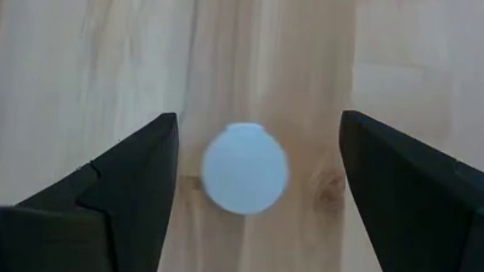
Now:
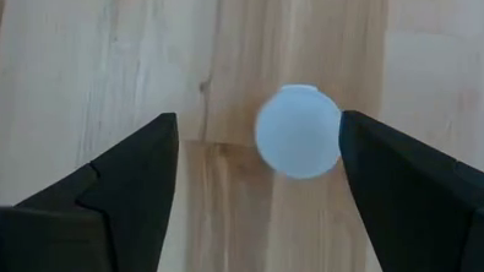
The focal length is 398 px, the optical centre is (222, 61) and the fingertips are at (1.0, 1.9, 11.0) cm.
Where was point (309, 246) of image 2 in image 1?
out of view
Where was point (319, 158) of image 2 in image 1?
[262, 195]
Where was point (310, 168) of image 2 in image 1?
[255, 204]
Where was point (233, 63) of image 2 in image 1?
[205, 98]
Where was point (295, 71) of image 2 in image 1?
[264, 107]
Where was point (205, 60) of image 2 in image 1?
[178, 96]
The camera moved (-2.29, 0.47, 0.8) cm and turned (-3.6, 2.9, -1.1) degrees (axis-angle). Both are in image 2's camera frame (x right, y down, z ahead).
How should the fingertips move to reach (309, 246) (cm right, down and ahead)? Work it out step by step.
Same point in image 1: out of view, so can't triangulate
Depth ≈ 17.1 cm
Right of the camera = (x - centre x) · depth / focal length = (309 - 222) · 17.1 / 398 = 3.7 cm
Down from the camera = (y - centre y) · depth / focal length = (246 - 61) · 17.1 / 398 = 7.9 cm
From the fingertips = (right, down, depth) - fingertips = (3.7, 7.9, 17.1) - (1.0, 1.9, 11.0) = (2.7, 6.0, 6.1) cm
Would the fingertips close on that exact spot? no
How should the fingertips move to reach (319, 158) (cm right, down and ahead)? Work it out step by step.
Same point in image 1: (262, 195)
Lens distortion: small
Corrected for the turn = (262, 195) rotated by (3.6, -2.9, 1.1) degrees = (239, 168)
Parallax in x = 239 - 319 = -80 px
Pixels from centre = 239 - 222 = 17 px
Depth = (focal length · move right - pixels from centre · move ahead) / parallax = (398 · (-2.29) - 17 · 0.8) / (-80) = (-911.42 - 13.6) / (-80) = -925.02 / (-80) = 11.6 cm
Right of the camera = (x - centre x) · depth / focal length = (319 - 222) · 11.6 / 398 = 2.8 cm
Down from the camera = (y - centre y) · depth / focal length = (158 - 61) · 11.6 / 398 = 2.8 cm
From the fingertips = (right, down, depth) - fingertips = (2.8, 2.8, 11.6) - (1.0, 1.9, 11.0) = (1.8, 0.9, 0.6) cm
Would the fingertips close on that exact spot? maybe
